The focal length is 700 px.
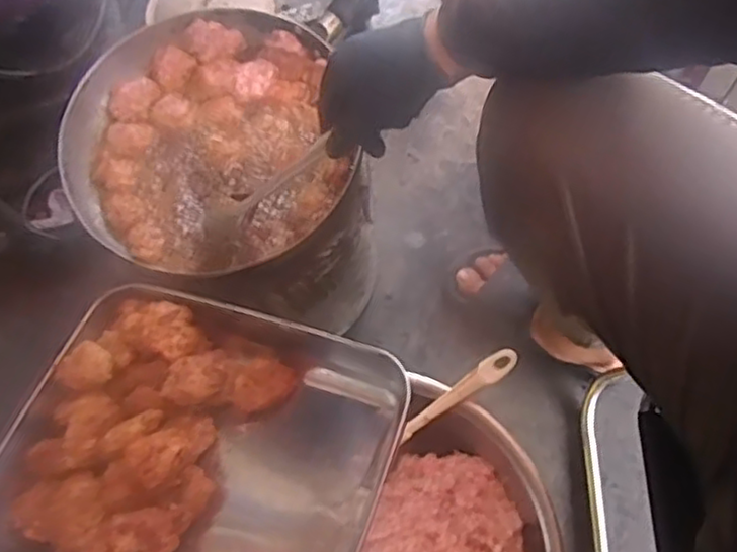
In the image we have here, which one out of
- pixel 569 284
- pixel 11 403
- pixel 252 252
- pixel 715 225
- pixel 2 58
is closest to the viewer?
pixel 715 225

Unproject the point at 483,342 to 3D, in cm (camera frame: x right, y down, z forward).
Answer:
(15.7, 9.0, 93.0)

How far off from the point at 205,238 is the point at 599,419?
1.923 ft

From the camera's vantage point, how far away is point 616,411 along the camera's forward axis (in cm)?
92.3

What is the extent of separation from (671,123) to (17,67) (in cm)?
74.9

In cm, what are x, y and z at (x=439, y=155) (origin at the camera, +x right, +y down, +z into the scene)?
(11.1, -18.5, 106.0)

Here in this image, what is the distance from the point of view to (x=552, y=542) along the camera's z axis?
0.544 metres

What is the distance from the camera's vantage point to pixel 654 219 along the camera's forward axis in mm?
457

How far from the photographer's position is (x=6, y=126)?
0.924 m

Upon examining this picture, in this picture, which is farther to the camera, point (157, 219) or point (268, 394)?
point (157, 219)

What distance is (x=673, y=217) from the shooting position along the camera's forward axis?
45.4cm

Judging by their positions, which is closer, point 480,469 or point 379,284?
point 480,469

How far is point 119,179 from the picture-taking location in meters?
0.704

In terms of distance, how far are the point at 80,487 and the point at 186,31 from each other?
1.537ft

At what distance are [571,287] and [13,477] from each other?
413 mm

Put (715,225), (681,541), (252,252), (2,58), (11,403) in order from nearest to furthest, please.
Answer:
(715,225)
(681,541)
(252,252)
(2,58)
(11,403)

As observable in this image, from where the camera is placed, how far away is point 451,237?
3.366ft

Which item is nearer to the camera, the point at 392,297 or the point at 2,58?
the point at 2,58

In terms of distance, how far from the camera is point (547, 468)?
0.887m

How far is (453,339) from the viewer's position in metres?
0.932

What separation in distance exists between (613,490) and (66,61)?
0.866m

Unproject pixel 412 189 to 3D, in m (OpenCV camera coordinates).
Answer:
(0.070, -0.133, 1.066)

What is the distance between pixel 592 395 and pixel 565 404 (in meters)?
0.041
